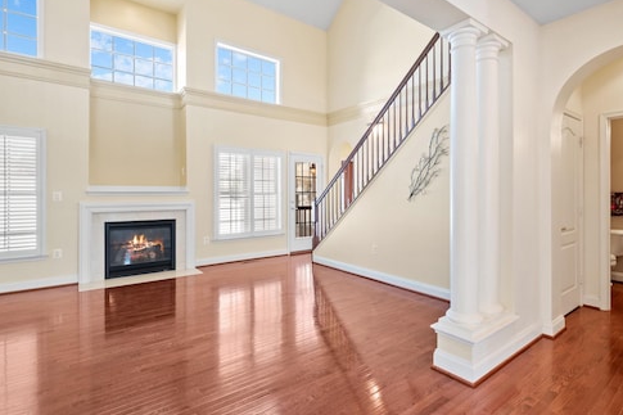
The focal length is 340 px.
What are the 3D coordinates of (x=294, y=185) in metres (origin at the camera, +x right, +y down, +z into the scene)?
(-0.31, -0.48, 7.41)

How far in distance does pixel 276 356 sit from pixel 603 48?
11.8 feet

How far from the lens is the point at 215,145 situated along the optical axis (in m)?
6.43

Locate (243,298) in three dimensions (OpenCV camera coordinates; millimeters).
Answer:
(-813, 1127, 4410)

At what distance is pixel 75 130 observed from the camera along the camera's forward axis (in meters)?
5.27

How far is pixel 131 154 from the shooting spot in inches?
245

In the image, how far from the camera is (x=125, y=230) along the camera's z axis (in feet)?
18.8

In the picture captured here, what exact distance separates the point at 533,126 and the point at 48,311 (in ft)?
17.5

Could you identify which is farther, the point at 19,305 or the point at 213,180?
the point at 213,180

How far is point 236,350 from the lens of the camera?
9.79 ft

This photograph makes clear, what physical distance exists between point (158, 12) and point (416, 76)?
15.9 feet

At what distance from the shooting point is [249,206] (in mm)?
6873

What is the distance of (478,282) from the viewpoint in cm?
250

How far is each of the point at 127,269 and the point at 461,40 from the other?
18.4ft

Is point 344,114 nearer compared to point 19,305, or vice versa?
point 19,305

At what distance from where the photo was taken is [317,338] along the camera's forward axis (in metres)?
3.13

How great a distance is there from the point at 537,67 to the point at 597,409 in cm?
264

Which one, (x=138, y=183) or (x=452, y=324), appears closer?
(x=452, y=324)

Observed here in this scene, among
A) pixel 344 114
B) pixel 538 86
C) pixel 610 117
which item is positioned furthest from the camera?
pixel 344 114

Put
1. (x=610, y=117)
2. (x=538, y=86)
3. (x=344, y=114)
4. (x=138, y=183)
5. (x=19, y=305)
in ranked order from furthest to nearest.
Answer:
(x=344, y=114), (x=138, y=183), (x=19, y=305), (x=610, y=117), (x=538, y=86)

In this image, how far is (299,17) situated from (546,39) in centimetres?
585

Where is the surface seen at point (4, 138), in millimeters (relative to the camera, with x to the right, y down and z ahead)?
(-3915, -908, 4844)

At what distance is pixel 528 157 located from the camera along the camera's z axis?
2732 mm
